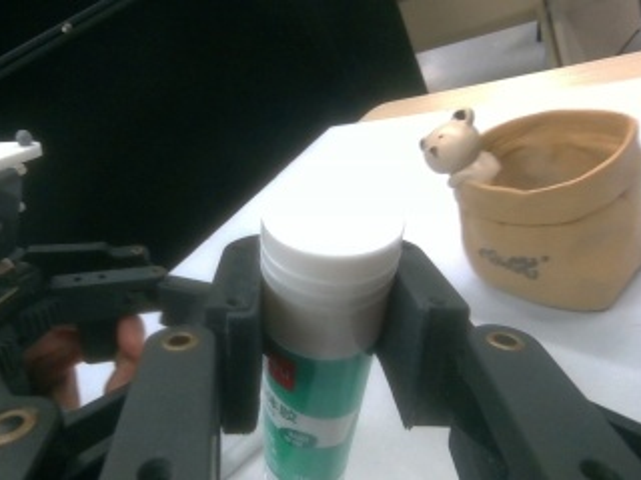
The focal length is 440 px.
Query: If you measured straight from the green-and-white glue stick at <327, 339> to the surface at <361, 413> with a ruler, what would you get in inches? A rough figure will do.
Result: 7
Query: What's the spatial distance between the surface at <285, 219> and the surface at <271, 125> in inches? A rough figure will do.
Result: 46
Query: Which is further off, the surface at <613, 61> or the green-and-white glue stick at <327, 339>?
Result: surface at <613, 61>
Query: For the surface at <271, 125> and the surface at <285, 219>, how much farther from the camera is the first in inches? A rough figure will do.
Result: 44
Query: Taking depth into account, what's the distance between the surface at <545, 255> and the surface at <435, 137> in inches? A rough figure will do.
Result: 3
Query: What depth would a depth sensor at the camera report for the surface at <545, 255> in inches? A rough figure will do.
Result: 8
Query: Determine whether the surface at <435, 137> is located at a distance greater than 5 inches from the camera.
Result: Yes.
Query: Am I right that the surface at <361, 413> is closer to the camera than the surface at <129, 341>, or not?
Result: No.
